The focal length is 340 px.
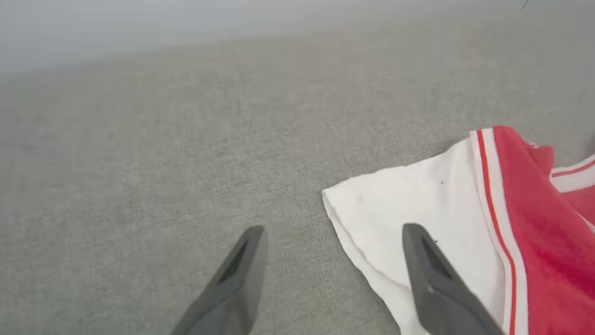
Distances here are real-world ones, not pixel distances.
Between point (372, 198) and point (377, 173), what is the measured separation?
22 mm

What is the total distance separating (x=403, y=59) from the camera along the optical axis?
0.323m

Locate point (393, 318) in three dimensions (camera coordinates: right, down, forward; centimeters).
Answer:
(5.7, 9.0, 19.3)

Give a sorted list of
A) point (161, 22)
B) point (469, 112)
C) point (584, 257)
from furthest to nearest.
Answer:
1. point (161, 22)
2. point (469, 112)
3. point (584, 257)

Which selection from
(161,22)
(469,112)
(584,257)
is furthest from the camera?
(161,22)

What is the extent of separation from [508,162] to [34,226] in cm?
32.3

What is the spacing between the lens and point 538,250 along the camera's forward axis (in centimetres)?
21.8

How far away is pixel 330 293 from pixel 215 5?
31.8cm

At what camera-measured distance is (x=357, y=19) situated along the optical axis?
43.3cm

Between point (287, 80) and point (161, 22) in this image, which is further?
point (161, 22)

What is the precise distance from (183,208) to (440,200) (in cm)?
17.6

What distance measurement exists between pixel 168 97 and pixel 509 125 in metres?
0.287

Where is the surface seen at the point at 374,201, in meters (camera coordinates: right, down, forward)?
(0.053, 0.024, 0.232)

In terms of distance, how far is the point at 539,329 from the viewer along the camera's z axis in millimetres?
194

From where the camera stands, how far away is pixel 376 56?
32.1 centimetres

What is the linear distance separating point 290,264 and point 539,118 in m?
0.260

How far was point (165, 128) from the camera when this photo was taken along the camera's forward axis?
26.4 cm

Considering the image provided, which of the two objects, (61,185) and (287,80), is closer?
(61,185)

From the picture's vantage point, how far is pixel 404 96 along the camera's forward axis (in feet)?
0.956

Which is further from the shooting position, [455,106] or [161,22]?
[161,22]

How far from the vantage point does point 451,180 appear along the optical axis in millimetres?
240

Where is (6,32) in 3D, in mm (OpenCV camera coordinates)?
(-273, -127, 342)

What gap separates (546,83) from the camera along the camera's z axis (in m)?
0.315
